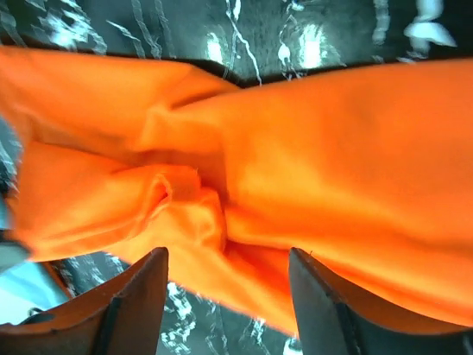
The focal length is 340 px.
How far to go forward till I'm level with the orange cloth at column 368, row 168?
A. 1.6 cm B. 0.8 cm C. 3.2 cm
C
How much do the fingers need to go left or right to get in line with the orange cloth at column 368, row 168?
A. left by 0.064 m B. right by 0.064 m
B
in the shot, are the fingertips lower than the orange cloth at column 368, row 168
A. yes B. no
A
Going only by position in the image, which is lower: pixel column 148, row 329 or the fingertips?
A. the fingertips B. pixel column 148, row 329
B
